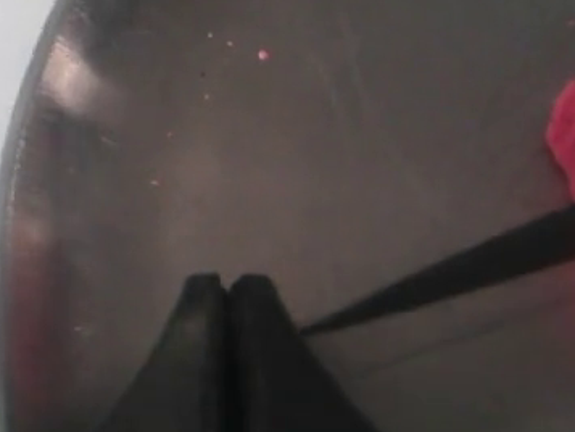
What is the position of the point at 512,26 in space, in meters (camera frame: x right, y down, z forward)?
(0.042, -0.035, 0.148)

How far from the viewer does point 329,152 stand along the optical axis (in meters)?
0.145

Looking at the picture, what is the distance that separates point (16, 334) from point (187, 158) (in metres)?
0.043

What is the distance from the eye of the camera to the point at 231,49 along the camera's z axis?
0.153 m

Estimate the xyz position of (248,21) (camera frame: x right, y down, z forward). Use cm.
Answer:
(-0.7, -3.8, 15.4)

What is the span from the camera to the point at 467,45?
14.8cm

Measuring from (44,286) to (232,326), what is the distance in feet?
0.171

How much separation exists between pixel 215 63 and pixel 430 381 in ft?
0.227

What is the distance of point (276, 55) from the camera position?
0.497ft

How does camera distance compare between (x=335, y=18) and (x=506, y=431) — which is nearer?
(x=506, y=431)

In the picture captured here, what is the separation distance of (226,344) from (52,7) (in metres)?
0.099

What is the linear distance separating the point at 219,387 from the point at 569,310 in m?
0.067

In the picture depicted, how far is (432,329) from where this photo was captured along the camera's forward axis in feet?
0.437

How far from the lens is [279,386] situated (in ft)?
0.286

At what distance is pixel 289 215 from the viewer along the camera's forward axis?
14.2cm

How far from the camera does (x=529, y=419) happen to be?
0.418 ft

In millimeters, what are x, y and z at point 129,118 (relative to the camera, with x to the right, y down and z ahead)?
(-30, -18, 149)

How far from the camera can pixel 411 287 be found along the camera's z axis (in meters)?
0.135

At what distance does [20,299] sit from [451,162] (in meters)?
0.079
